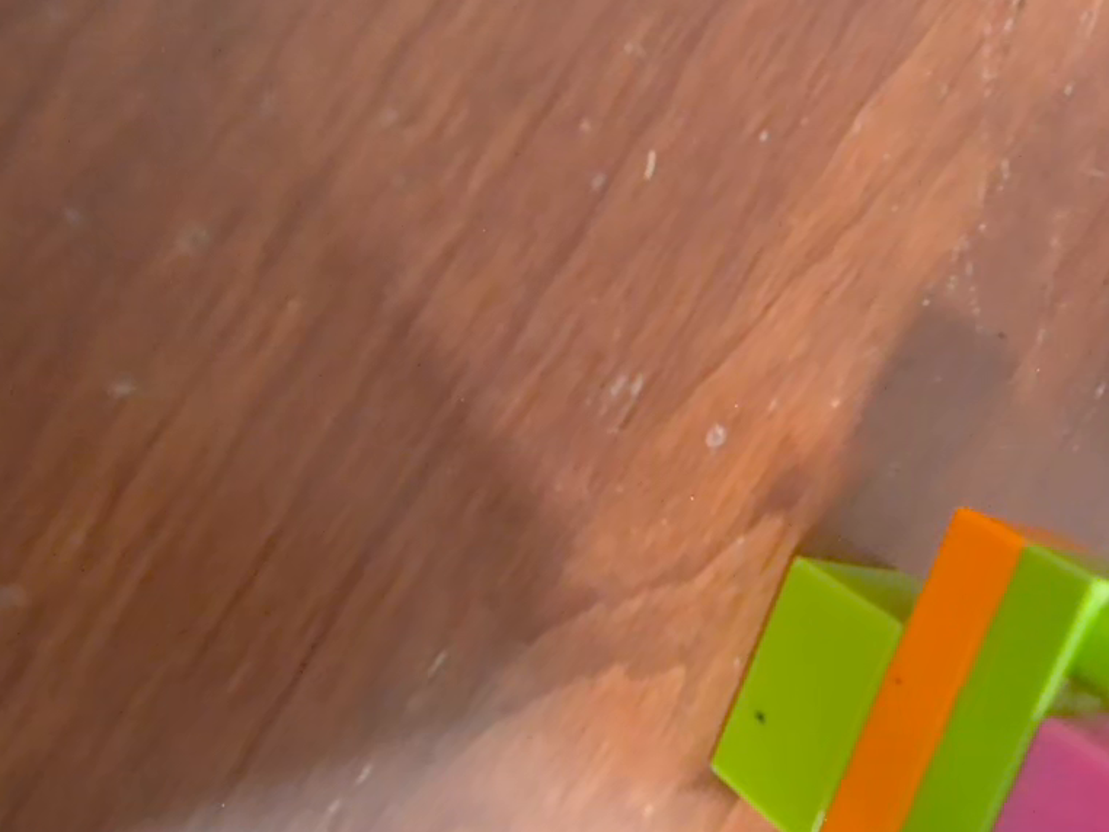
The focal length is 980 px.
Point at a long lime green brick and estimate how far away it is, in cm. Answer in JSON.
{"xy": [839, 618], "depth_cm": 13.1}
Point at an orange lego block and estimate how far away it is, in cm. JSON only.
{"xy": [964, 588], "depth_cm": 11.9}
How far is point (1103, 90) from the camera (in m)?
0.152
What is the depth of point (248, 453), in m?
0.081
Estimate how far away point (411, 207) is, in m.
0.084
